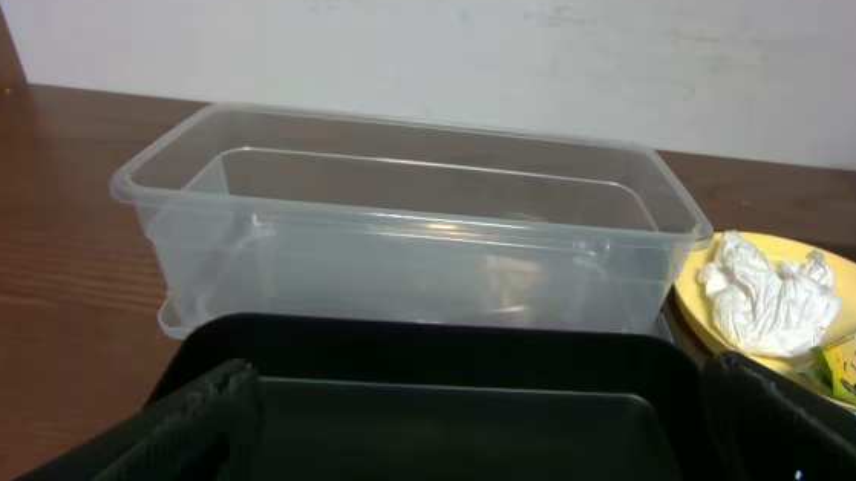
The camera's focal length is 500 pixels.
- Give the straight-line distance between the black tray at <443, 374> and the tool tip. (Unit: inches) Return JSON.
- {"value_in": 8.0}
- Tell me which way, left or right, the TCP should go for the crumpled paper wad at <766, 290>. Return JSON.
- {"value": "right"}
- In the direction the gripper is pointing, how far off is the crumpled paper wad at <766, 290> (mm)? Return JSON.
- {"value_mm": 210}
